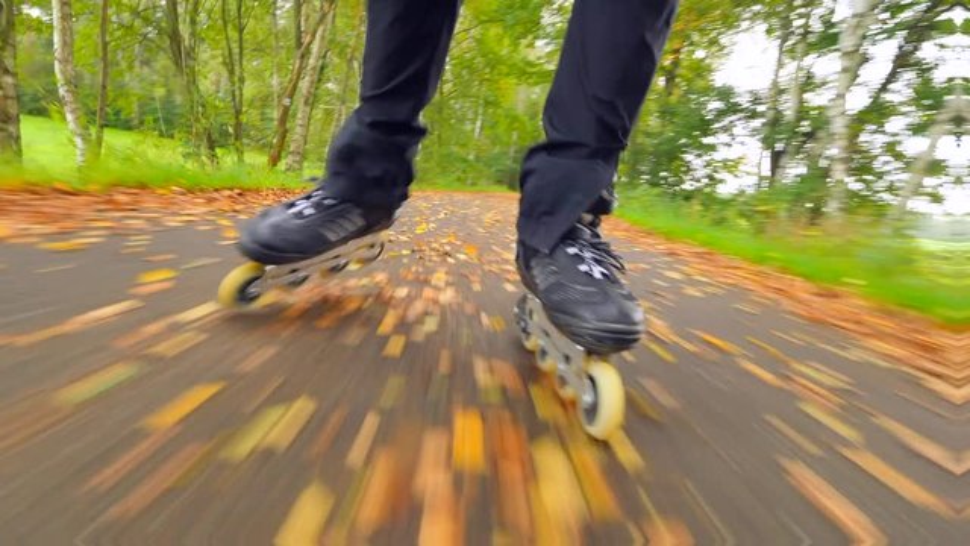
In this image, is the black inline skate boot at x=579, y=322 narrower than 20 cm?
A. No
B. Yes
B

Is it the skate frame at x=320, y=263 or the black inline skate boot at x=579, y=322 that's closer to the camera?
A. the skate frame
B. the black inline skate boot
B

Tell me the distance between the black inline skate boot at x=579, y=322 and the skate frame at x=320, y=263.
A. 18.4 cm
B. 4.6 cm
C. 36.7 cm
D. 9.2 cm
C

